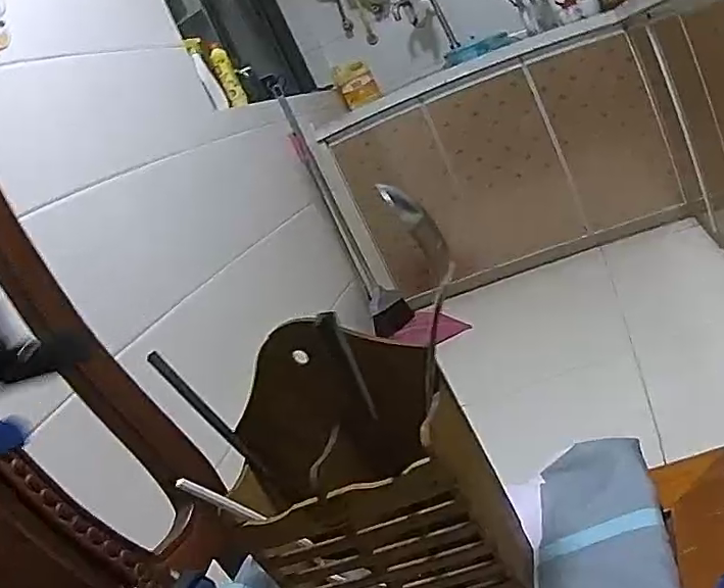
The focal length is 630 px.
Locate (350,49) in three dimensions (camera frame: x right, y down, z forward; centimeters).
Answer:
(-8.2, -108.2, 264.2)

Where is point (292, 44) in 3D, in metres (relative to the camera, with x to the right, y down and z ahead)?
(-0.336, -1.108, 2.632)

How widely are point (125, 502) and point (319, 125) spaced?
1.721 metres

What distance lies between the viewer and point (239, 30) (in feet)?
7.505

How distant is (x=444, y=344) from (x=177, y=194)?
3.281 ft

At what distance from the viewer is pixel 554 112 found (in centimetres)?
204.9

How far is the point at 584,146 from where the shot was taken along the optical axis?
2.064 m

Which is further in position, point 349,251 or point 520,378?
point 349,251

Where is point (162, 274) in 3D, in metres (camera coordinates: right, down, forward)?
(-0.413, -0.051, 1.263)

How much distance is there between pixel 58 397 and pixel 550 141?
1765mm

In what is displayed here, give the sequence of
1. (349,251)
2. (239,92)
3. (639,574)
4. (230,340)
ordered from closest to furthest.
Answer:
(639,574)
(230,340)
(239,92)
(349,251)

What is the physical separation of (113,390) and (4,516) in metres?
0.147

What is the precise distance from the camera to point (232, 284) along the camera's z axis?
147.7cm

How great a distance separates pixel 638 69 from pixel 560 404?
1267mm

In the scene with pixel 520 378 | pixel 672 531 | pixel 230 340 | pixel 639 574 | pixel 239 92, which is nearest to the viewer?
pixel 639 574

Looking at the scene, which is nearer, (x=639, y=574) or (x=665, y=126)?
(x=639, y=574)

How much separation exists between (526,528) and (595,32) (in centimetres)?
195.6

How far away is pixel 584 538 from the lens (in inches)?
13.82

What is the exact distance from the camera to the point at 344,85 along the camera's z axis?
2.663 m

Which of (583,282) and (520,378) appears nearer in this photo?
(520,378)

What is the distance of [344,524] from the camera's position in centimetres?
32.7

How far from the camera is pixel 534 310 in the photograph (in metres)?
1.918

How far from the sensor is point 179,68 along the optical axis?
156.5 centimetres
